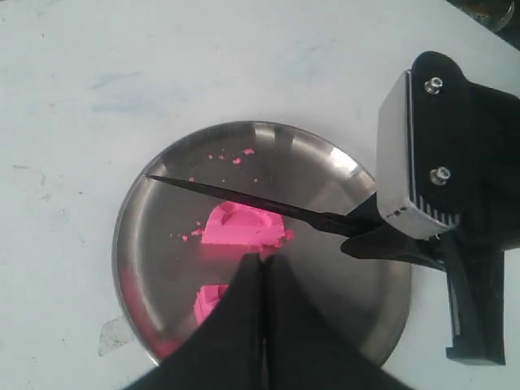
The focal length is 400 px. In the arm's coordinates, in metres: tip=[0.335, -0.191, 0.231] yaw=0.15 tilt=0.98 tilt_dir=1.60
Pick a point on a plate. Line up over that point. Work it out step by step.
Plate: pixel (295, 168)
Going straight down, the gripper lands at: (209, 386)
Offset right in the image ~ 0.073 m
Offset up in the image ~ 0.202 m
Image right, in the arm's axes = (cos(yaw), sin(yaw)) = (cos(0.15), sin(0.15)) = (0.989, 0.149)
Image up, in the arm's axes = (-sin(yaw), cos(yaw)) = (-0.149, 0.989)
Move = offset right * image right + offset up * image up = 0.073 * (0.989, 0.149) + 0.202 * (-0.149, 0.989) = (0.042, 0.211) m
New position = tip + move = (0.335, -0.191) + (0.042, 0.211) = (0.377, 0.020) m
Distance to move = sqrt(0.042**2 + 0.211**2) = 0.215 m
Lined up to begin with (within 0.02 m)? 0.215 >= 0.02, so no
